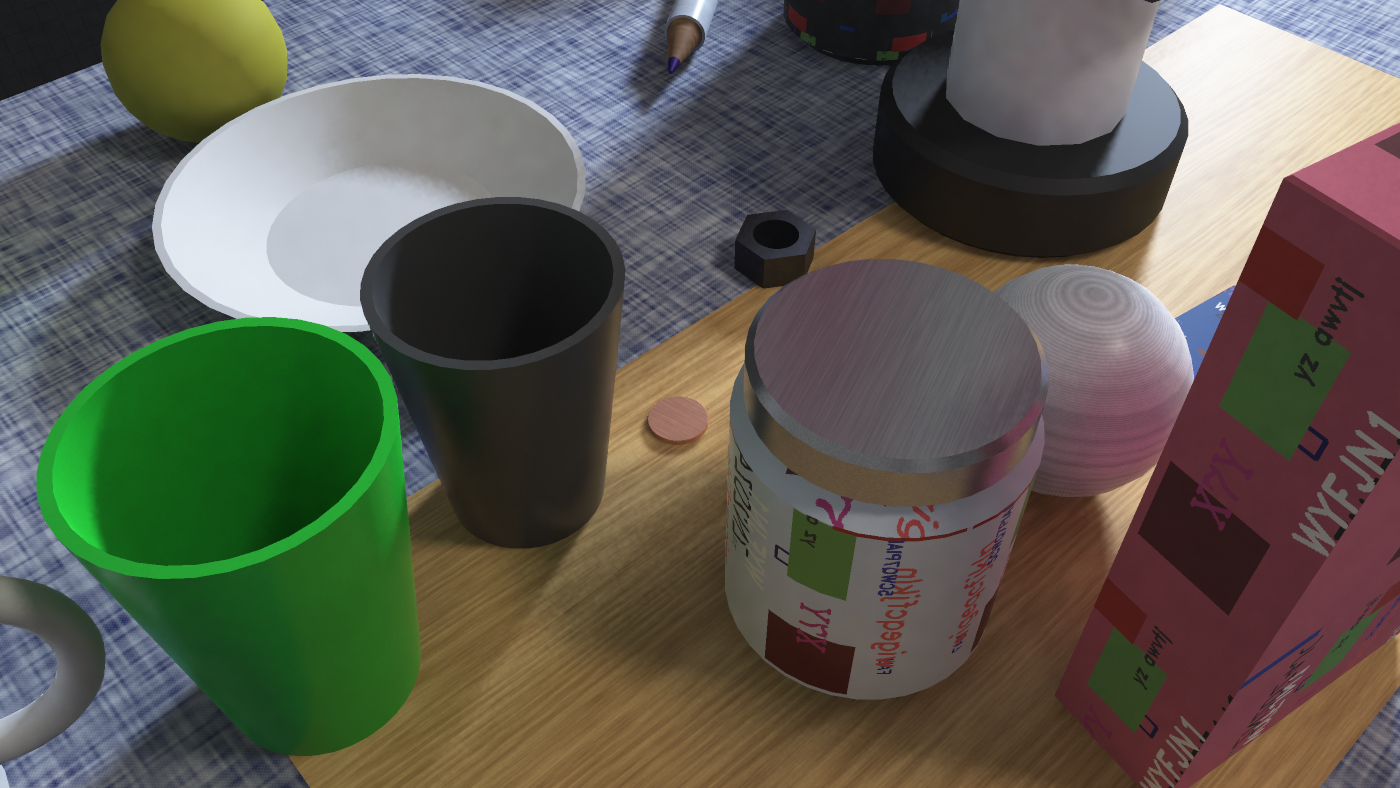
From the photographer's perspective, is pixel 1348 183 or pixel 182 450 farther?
pixel 182 450

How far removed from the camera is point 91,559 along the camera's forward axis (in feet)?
0.725

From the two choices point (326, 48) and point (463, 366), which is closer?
point (463, 366)

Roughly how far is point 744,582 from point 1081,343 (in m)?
0.108

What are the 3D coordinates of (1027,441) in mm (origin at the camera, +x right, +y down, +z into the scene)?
(70, 10, 250)

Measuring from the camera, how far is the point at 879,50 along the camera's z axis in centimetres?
50.8

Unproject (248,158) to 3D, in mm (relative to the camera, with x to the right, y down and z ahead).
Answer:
(-171, -89, 443)

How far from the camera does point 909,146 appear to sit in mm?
422

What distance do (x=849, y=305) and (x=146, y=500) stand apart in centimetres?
16.8

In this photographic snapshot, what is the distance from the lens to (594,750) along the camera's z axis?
0.294m

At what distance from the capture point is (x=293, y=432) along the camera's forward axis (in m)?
0.286

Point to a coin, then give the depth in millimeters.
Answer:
[677, 420], 369 millimeters

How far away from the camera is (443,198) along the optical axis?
0.445 metres

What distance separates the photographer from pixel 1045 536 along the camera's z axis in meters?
0.340

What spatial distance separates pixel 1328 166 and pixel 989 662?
0.167m

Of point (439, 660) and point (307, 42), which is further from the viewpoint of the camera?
point (307, 42)

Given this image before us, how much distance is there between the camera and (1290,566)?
0.216m

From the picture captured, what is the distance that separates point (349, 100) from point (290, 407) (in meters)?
0.223

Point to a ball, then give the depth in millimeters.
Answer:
[1101,375], 304 millimeters
